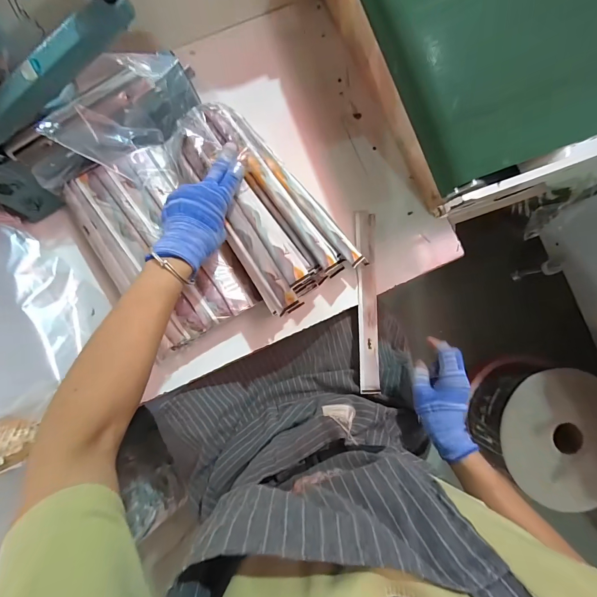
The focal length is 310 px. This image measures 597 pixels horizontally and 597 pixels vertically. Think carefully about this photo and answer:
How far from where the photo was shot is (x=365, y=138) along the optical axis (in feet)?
1.65

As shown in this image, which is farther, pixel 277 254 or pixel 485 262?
pixel 485 262

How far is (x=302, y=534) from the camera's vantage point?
6.53 inches

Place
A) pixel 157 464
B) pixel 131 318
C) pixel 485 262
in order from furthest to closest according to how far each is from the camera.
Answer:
pixel 485 262 → pixel 157 464 → pixel 131 318

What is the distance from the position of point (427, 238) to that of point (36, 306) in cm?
58.5

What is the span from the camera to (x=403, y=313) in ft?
3.11

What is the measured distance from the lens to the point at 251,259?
1.337ft

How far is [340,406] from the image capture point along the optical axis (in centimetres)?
41.9

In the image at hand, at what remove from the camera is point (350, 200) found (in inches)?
19.07

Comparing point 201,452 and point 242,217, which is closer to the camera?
point 242,217

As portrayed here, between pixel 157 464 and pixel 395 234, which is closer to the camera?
pixel 395 234

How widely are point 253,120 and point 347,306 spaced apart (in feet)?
1.10

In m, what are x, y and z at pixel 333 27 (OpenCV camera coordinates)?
(0.060, -0.461, 0.517)

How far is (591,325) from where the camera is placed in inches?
33.24

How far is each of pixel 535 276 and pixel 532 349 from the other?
254mm

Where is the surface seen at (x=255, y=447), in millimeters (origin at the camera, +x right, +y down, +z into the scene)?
(-61, 213, 437)

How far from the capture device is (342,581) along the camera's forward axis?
0.16m

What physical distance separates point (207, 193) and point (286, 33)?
15.10 inches

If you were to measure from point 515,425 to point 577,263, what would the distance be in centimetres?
45.8

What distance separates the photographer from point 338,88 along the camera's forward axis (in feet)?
1.67

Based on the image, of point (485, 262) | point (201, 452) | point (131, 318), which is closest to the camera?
point (131, 318)

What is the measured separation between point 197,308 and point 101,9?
0.35 metres

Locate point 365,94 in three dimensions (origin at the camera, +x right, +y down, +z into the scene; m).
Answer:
(0.111, -0.338, 0.503)
